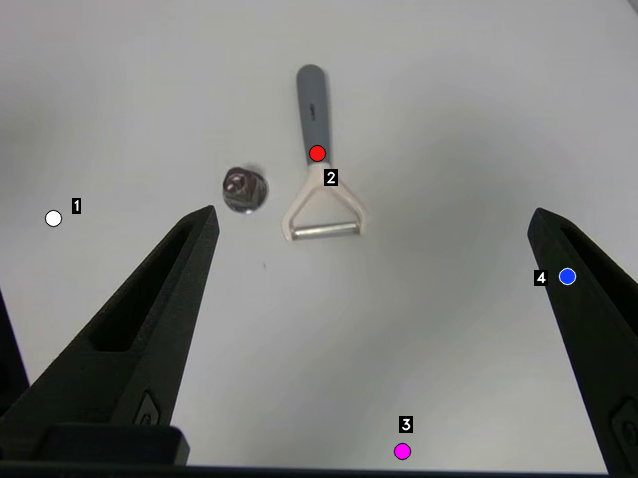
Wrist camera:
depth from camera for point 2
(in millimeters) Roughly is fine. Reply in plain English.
The camera is 389 mm from point 2.
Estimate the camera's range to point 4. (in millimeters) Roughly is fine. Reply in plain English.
I'd estimate 108 mm.
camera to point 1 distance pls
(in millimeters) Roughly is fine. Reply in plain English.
Roughly 392 mm.
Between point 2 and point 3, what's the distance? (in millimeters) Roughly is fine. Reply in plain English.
It's about 260 mm.
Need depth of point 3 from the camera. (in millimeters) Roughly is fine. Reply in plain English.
That's 338 mm.
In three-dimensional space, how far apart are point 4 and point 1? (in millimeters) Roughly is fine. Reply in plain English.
Approximately 416 mm.
